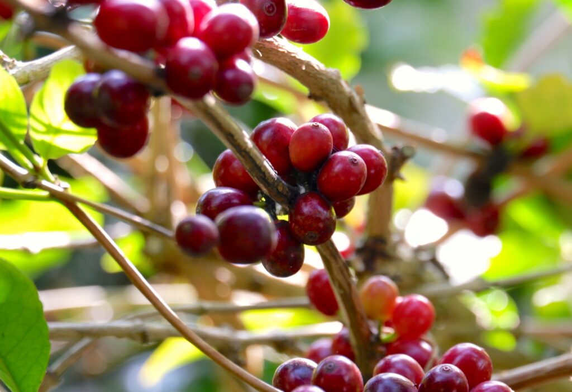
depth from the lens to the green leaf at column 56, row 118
28.1 cm.
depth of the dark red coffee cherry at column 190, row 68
22.4 cm.
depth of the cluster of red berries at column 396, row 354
30.3 cm.
